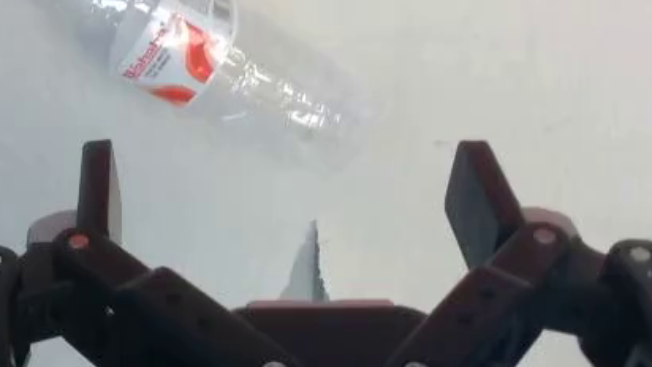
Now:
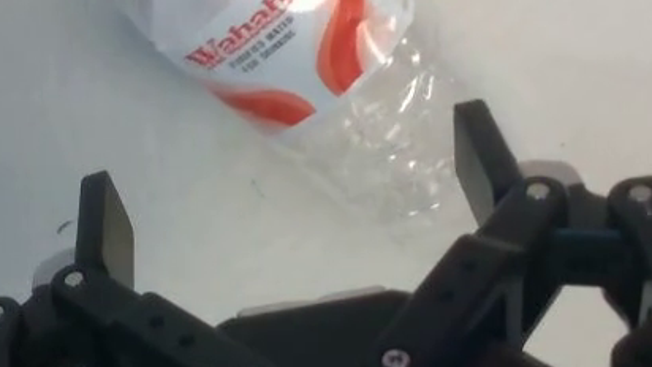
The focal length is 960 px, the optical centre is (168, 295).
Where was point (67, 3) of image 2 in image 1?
[73, 51]
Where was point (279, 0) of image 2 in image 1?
[157, 41]
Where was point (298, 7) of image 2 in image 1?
[168, 43]
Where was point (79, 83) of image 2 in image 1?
[90, 92]
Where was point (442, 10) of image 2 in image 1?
[283, 21]
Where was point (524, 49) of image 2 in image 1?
[341, 35]
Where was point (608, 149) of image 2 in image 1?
[419, 85]
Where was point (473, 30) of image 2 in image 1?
[306, 29]
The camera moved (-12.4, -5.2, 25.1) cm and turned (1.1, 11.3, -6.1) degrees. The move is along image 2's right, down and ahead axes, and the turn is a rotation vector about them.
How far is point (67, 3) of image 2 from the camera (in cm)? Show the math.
Same point in image 1: (73, 51)
Lens distortion: small
Corrected for the turn = (73, 51) rotated by (-1.1, -11.3, 6.1) degrees = (-96, 43)
Parallax in x = -96 - 67 = -163 px
Pixels from centre = -96 - 168 = -264 px
Depth = (focal length × move right - pixels from centre × move ahead) / parallax = (960 × (-12.4) - (-264) × 25.1) / (-163) = (-11904 - (-6626.4)) / (-163) = -5277.6 / (-163) = 32.4 cm
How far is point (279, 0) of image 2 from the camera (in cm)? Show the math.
Same point in image 1: (157, 41)
Lens distortion: small
Corrected for the turn = (157, 41) rotated by (-1.1, -11.3, 6.1) degrees = (-8, 46)
Parallax in x = -8 - 279 = -287 px
Pixels from centre = -8 - 168 = -176 px
Depth = (focal length × move right - pixels from centre × move ahead) / parallax = (960 × (-12.4) - (-176) × 25.1) / (-287) = (-11904 - (-4417.6)) / (-287) = -7486.4 / (-287) = 26.1 cm
